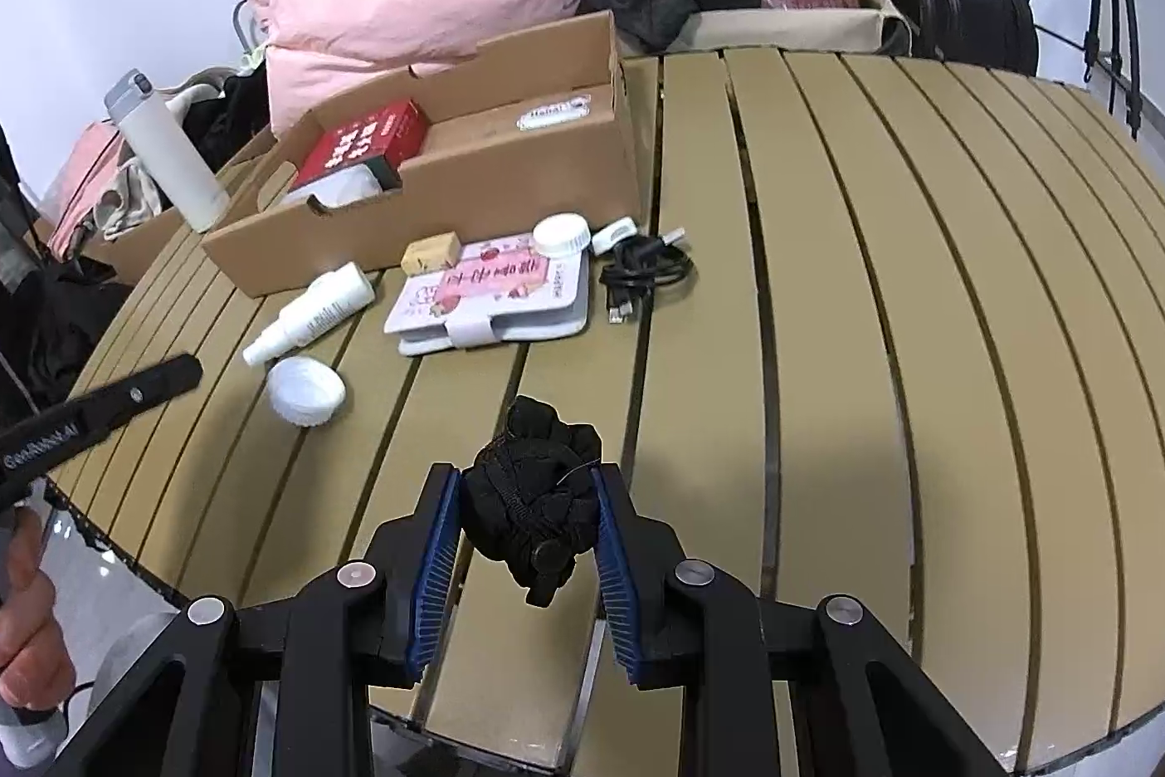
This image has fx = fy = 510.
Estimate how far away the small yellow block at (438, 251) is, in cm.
29.3
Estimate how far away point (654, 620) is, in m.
0.067
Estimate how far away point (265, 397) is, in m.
0.295
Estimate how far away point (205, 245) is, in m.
0.326
